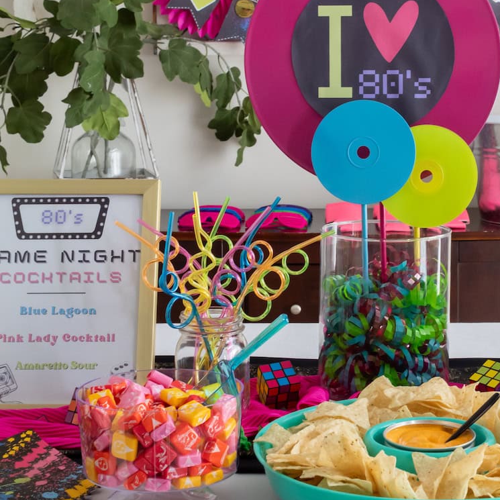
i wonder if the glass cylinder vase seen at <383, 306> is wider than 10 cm Yes.
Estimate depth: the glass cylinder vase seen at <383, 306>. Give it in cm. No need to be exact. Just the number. 167
